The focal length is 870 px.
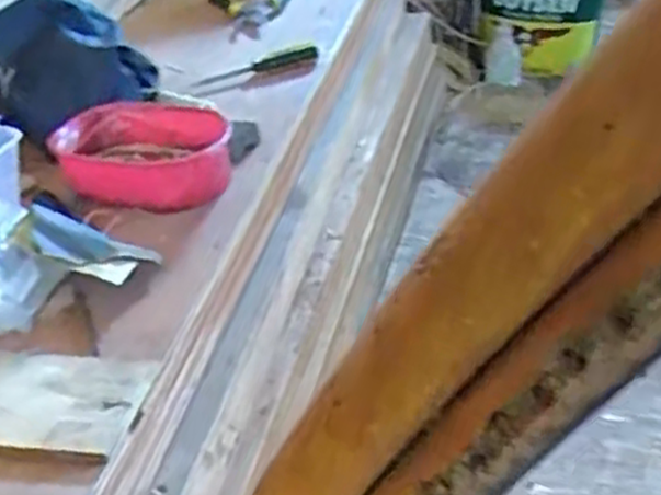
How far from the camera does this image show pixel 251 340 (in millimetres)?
832

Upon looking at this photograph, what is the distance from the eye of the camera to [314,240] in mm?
992

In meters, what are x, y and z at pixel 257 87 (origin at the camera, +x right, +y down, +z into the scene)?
(-0.090, -0.197, 1.069)

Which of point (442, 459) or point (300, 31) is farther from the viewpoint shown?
point (300, 31)

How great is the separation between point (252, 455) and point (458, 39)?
1.150 m

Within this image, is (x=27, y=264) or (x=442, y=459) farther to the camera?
(x=27, y=264)

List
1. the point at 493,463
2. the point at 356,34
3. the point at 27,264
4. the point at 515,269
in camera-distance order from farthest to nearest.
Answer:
1. the point at 356,34
2. the point at 27,264
3. the point at 493,463
4. the point at 515,269

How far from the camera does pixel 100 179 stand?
886 mm

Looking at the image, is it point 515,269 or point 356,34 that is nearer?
point 515,269

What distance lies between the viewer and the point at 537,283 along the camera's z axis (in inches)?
6.73

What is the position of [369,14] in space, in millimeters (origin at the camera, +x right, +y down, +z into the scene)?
(57, -335, 1246)

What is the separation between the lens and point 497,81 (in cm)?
170.8

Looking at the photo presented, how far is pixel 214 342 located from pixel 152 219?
14.4 centimetres

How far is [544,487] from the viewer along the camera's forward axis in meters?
0.904

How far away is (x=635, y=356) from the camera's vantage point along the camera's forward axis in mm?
168

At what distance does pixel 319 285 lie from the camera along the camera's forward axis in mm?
975

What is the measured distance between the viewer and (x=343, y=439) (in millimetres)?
216

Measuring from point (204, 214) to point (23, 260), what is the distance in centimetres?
19.3

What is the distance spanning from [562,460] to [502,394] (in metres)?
0.796

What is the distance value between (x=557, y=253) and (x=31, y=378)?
582 mm

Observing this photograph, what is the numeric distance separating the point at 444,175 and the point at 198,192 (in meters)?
0.651

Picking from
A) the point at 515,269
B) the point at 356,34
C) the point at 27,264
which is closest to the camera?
the point at 515,269

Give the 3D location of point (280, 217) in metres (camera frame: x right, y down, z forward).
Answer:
(-0.052, -0.031, 0.908)
